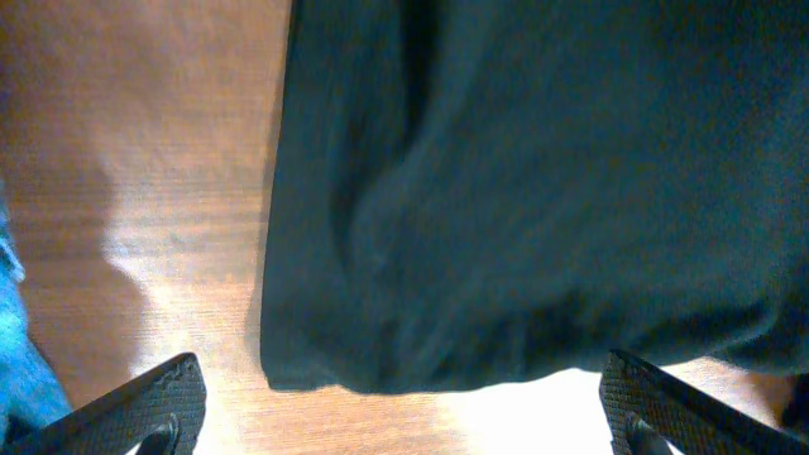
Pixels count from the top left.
<question>Does the left side of the frame lie nearer to the denim at [34, 405] than the right side does?
A) no
B) yes</question>
<answer>B</answer>
<question>Which border of the image, right or left, is farther from the black garment at [540, 191]?
A) right
B) left</question>
<answer>B</answer>
